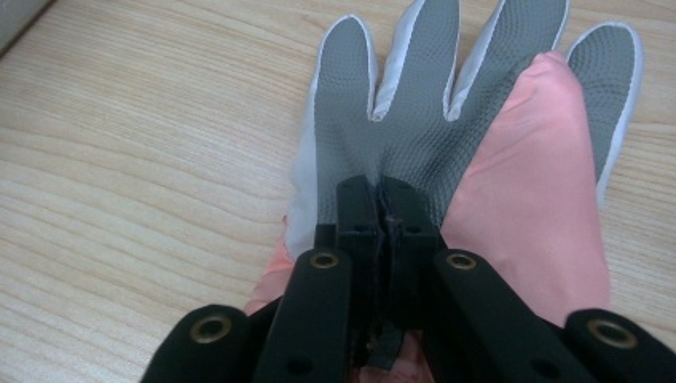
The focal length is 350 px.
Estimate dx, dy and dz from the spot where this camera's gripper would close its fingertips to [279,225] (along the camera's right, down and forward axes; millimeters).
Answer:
(-31, 7, 21)

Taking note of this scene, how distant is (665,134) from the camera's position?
14.3 centimetres

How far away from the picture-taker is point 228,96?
0.523 feet

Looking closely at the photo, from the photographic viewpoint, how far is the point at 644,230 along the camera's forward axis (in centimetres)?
12.8

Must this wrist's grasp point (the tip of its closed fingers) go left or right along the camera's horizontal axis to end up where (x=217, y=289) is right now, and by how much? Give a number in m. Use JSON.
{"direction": "left", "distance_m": 0.052}

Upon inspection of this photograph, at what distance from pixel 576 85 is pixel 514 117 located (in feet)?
0.07

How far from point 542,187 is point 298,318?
82 millimetres

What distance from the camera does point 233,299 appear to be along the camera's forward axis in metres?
0.12

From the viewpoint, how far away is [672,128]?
0.473 ft

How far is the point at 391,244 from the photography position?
0.08 meters

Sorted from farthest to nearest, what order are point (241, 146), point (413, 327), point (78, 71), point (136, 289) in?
1. point (78, 71)
2. point (241, 146)
3. point (136, 289)
4. point (413, 327)

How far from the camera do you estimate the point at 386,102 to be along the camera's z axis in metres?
0.13

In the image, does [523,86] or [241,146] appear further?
[241,146]

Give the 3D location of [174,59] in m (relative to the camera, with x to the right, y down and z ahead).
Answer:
(-0.080, -0.065, 0.170)

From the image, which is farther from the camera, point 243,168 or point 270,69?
point 270,69

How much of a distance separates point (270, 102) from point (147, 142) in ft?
0.18

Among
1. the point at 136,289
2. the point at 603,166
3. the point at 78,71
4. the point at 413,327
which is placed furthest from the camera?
the point at 78,71

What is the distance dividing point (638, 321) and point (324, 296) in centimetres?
12.0

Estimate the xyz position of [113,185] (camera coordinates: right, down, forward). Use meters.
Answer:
(-0.093, -0.002, 0.143)

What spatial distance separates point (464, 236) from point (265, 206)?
0.07 m

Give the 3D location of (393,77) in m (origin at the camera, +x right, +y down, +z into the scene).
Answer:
(0.022, -0.044, 0.134)

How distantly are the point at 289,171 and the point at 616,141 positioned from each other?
0.11 meters

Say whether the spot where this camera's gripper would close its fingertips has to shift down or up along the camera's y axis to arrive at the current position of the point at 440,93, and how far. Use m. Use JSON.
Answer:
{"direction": "up", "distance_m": 0.044}

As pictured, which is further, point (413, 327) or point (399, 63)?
point (399, 63)

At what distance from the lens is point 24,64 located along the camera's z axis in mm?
171

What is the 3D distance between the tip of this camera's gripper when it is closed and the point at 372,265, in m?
0.04

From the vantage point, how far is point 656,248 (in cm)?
12.5
